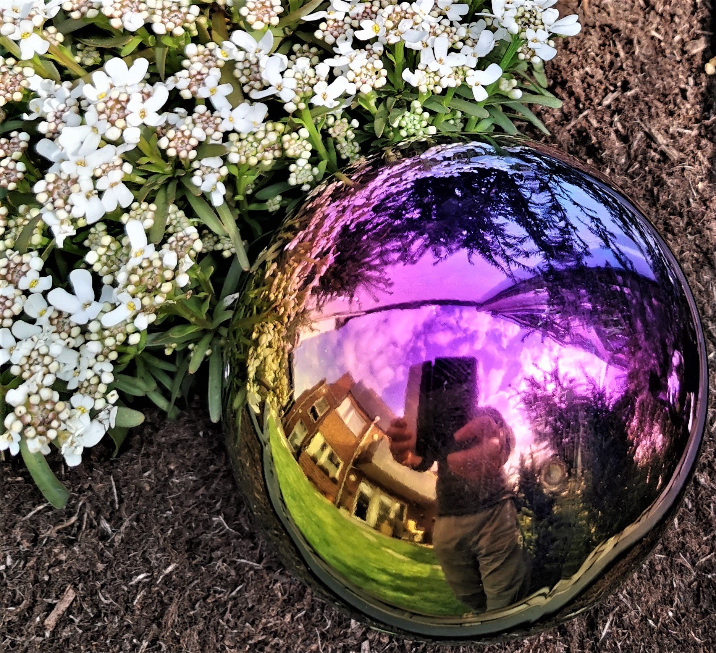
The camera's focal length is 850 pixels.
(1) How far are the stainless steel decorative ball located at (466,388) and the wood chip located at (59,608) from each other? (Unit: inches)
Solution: 10 in
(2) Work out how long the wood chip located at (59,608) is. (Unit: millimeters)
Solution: 25 mm
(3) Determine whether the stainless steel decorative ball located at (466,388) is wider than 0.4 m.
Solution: no
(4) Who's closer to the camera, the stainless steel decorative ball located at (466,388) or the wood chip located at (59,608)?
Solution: the stainless steel decorative ball
